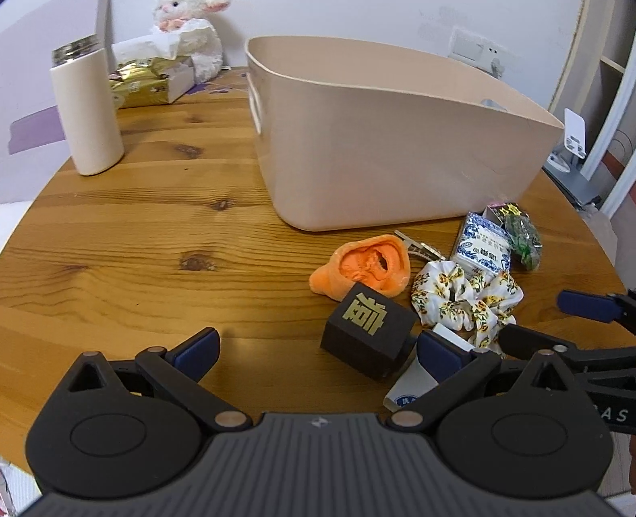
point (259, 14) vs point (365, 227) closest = point (365, 227)
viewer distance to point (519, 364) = 8.1 centimetres
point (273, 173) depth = 19.6 centimetres
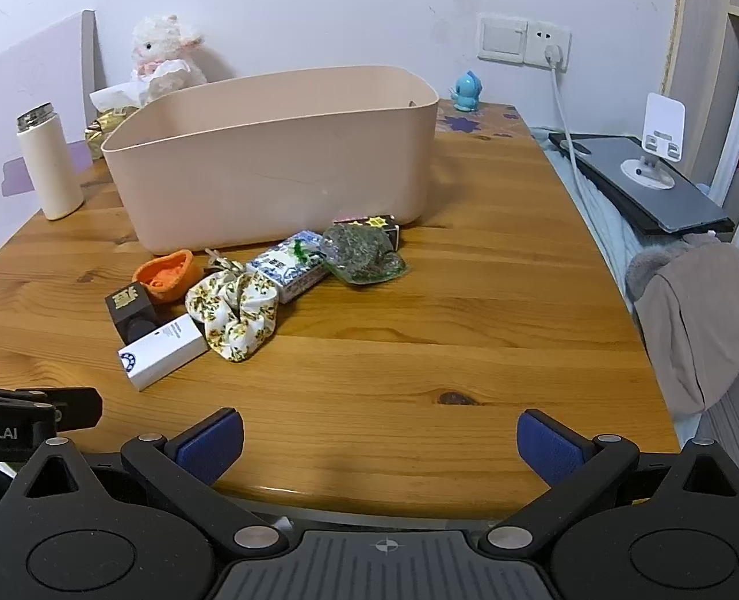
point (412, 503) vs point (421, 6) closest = point (412, 503)
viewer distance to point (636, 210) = 52.4 centimetres
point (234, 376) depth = 26.6 centimetres
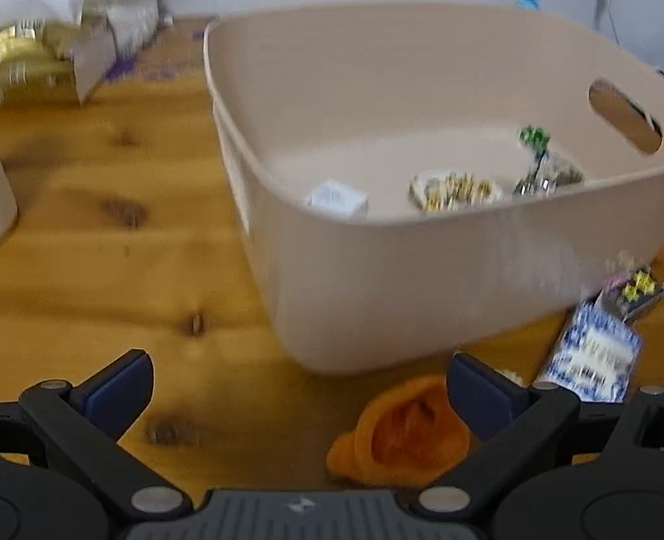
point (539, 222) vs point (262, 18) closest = point (539, 222)
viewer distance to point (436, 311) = 20.0 centimetres
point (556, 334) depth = 26.4 centimetres
